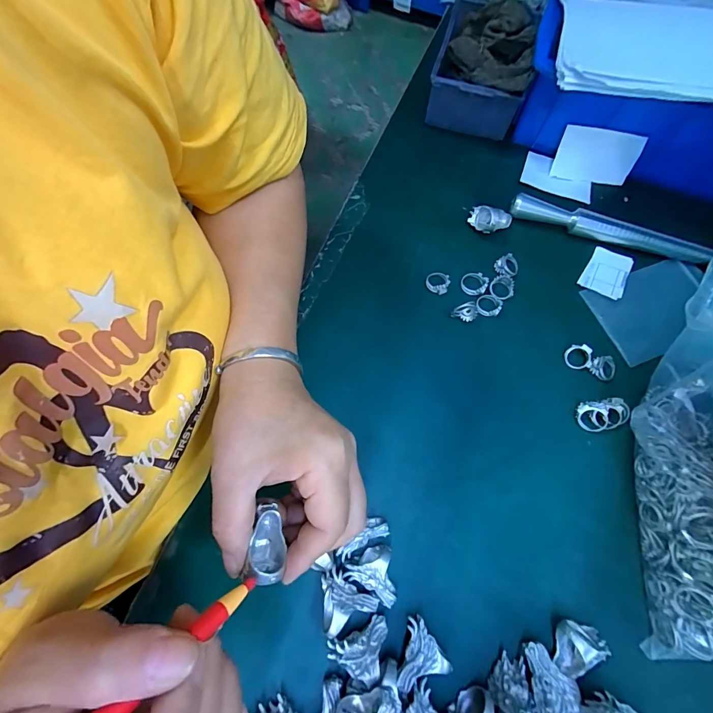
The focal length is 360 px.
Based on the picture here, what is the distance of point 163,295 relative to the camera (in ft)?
0.52

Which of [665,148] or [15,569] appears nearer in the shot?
[15,569]

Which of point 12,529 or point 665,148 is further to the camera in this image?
point 665,148

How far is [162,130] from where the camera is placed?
153 mm

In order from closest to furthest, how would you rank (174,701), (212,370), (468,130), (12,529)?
(174,701) < (12,529) < (212,370) < (468,130)

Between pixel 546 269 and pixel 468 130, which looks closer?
pixel 546 269

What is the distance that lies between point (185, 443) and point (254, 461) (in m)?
0.06

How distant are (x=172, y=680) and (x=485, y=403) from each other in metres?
0.25

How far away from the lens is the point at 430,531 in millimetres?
268

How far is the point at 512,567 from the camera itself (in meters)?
0.26

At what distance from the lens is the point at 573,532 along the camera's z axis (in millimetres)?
271

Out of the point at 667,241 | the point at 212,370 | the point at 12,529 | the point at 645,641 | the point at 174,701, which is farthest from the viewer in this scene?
the point at 667,241

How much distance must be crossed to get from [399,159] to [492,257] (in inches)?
5.96

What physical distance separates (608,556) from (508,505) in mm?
77

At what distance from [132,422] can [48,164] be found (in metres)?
0.12

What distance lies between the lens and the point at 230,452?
7.21 inches

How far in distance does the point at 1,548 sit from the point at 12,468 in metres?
0.04

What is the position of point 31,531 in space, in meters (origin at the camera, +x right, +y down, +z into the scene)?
(-0.142, 0.077, 0.159)

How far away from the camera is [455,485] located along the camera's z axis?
28.0 centimetres

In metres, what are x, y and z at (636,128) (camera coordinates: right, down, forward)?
(0.258, -0.210, 0.336)

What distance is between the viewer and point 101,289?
0.455 ft

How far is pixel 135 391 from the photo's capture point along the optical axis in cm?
17.5

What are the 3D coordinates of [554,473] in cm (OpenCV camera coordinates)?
(15.5, 9.2, 28.5)
